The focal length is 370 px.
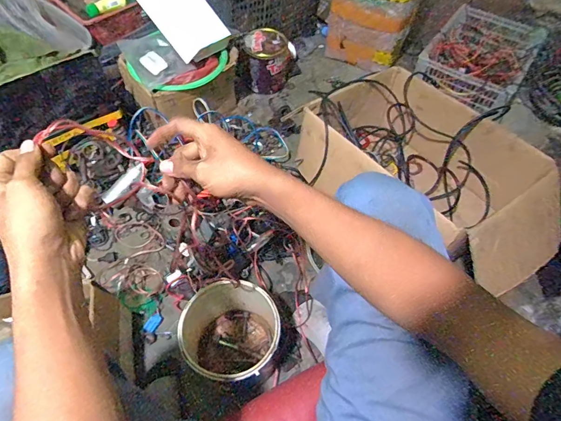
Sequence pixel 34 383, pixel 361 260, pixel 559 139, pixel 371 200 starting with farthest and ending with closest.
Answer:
pixel 559 139
pixel 371 200
pixel 361 260
pixel 34 383

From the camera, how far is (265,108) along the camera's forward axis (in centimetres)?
120.8

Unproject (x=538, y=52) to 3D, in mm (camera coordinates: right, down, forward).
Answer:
(839, -513, 1191)

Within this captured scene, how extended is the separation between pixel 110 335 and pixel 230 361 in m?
0.251

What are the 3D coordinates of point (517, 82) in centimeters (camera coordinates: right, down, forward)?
(71.7, -38.7, 110.8)

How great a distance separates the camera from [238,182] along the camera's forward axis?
383 mm

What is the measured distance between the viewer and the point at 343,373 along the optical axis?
48.2 cm

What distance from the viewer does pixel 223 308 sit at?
32.82 inches

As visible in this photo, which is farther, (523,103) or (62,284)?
(523,103)

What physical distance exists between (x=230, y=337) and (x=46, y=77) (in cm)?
76.2

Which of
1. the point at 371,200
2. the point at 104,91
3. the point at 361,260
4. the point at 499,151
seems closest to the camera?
the point at 361,260

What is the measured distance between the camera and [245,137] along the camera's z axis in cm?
118.9

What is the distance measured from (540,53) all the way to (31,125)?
1.547 m

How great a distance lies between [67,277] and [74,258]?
0.019 meters

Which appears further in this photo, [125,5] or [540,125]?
[540,125]

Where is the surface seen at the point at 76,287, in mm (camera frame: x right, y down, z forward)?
(-186, 70, 334)

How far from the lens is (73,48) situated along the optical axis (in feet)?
3.151

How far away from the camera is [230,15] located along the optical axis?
3.677 feet

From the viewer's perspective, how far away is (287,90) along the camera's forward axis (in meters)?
1.246

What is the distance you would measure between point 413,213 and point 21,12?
101.9cm

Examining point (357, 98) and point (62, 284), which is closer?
point (62, 284)

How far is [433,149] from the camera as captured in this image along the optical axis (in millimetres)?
1052

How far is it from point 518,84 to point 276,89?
29.27 inches
